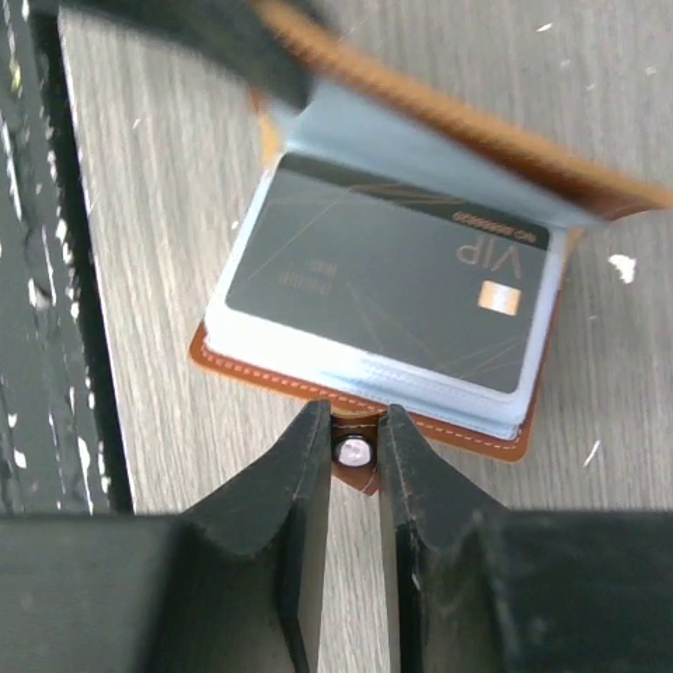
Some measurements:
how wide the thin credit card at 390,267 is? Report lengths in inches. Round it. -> About 2 inches.
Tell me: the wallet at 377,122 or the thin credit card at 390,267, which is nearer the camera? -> The wallet.
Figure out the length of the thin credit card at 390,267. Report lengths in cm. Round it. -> About 8 centimeters.
